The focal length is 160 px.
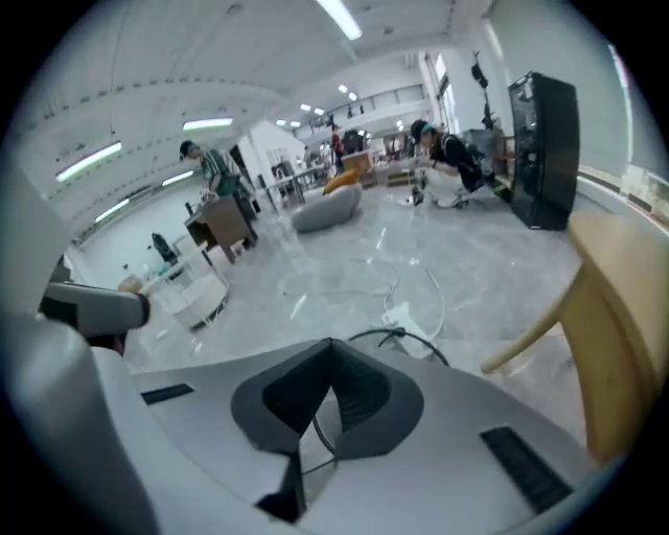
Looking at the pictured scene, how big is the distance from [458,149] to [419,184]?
461mm

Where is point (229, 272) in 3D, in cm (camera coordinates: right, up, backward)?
(-116.7, -8.2, -153.9)

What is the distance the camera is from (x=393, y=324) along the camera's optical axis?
20.58 inches

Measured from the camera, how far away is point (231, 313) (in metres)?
0.903

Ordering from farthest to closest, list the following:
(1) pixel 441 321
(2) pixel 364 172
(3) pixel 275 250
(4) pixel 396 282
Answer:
(2) pixel 364 172, (3) pixel 275 250, (4) pixel 396 282, (1) pixel 441 321

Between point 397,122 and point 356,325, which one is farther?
point 397,122

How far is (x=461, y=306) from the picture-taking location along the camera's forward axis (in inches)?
20.23

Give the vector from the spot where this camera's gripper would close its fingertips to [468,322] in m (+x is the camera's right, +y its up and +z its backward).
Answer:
(0.488, -0.156, -0.347)

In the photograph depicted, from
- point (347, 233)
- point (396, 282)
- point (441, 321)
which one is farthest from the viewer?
point (347, 233)

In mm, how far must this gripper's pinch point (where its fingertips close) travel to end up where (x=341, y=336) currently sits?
532

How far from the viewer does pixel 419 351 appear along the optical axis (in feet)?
1.383

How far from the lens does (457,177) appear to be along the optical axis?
104.0 centimetres

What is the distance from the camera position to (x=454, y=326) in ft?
1.528

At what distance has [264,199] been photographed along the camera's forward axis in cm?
429.6

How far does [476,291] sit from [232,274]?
190.6cm

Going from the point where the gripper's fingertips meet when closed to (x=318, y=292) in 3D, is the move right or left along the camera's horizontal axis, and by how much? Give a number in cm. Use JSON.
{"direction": "left", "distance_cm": 9.0}

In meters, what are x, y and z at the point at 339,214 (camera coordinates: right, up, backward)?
(0.033, 0.521, -1.595)

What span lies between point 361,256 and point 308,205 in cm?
85.5

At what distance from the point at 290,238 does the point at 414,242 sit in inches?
52.41

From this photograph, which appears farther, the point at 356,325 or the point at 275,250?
the point at 275,250

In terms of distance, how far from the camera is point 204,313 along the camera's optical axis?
836 millimetres

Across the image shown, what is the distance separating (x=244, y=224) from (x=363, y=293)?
5.921 ft

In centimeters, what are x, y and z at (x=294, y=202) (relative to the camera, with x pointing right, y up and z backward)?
(-117.7, 176.8, -420.3)

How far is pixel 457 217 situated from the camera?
1.077m

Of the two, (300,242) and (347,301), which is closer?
(347,301)

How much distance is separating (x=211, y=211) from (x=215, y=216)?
0.251 feet

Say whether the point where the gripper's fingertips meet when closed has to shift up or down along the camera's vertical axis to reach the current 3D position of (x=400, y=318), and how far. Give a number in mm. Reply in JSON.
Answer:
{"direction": "down", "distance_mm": 144}
